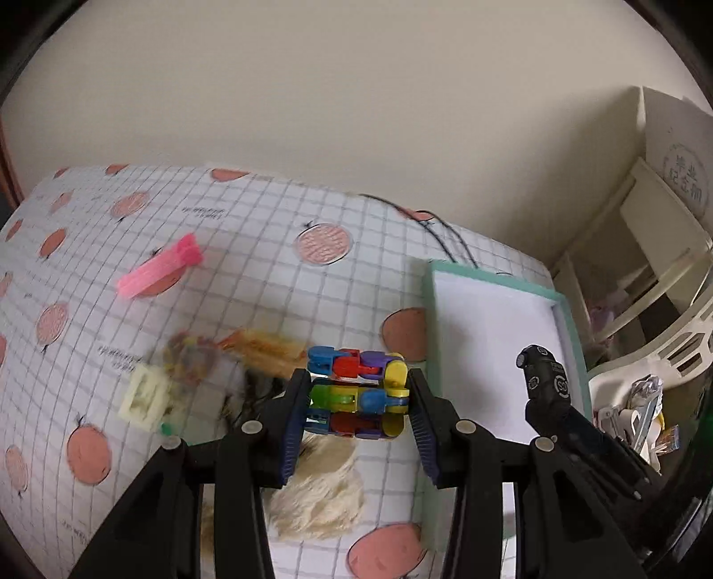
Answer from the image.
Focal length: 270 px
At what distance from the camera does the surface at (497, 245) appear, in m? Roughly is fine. 0.38 m
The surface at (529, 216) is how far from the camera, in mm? 406 mm
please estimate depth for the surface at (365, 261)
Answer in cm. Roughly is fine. 31 cm
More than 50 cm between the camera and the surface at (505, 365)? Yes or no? no
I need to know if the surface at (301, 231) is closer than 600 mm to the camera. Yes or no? yes
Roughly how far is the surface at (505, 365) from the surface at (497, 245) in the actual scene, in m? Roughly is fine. 0.21 m
